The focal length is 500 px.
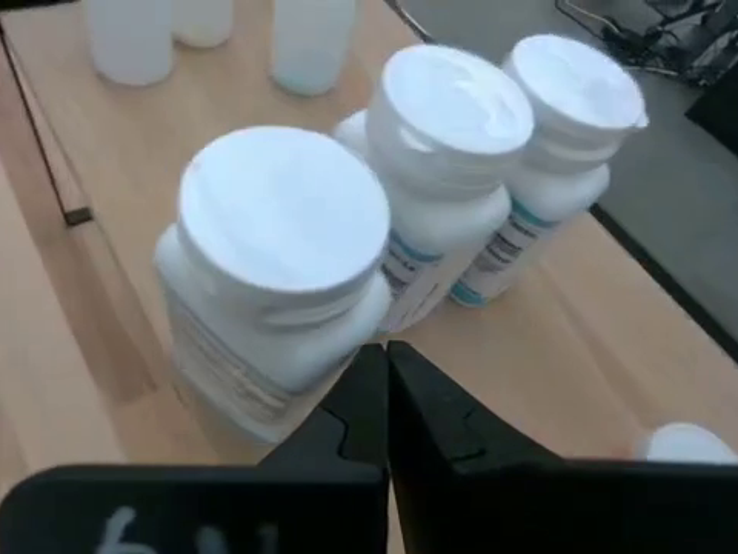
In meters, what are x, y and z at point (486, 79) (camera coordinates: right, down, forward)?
(0.029, -0.049, 0.126)

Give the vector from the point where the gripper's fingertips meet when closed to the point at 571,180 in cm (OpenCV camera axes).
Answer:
(5.4, -4.7, 3.7)

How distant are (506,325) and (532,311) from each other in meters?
0.014

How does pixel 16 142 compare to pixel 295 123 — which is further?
pixel 16 142

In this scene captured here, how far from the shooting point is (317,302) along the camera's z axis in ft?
0.316

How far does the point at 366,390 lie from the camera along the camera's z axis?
8.1 cm

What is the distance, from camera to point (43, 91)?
0.644 feet

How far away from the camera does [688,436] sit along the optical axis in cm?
11.2

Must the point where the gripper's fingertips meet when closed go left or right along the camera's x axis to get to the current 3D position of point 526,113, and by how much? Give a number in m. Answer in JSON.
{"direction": "right", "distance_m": 0.034}

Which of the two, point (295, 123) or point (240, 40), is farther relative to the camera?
point (240, 40)

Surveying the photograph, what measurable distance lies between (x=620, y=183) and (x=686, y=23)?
3.951 feet

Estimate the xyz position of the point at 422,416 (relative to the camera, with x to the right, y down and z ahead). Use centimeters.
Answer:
(0.7, 2.0, 7.2)

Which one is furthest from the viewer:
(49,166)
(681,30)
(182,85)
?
(681,30)

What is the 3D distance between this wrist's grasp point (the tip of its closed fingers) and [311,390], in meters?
0.023

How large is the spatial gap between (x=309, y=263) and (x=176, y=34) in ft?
0.618

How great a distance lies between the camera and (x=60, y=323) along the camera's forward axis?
292 millimetres

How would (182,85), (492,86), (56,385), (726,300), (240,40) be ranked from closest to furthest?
1. (492,86)
2. (182,85)
3. (240,40)
4. (56,385)
5. (726,300)

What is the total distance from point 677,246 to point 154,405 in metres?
1.860

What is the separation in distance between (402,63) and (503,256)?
2.93 inches

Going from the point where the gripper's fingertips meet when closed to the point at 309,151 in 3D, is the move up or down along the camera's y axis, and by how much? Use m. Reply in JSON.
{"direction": "up", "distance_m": 0.047}

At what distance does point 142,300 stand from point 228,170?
0.270 feet

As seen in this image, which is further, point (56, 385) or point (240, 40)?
point (56, 385)

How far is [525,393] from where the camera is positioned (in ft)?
0.587

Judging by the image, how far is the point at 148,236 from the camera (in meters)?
0.174

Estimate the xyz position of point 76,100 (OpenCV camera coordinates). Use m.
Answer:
(-0.121, -0.072, 0.198)

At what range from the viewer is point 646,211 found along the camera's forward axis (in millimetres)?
1801

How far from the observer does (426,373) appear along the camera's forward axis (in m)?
0.089
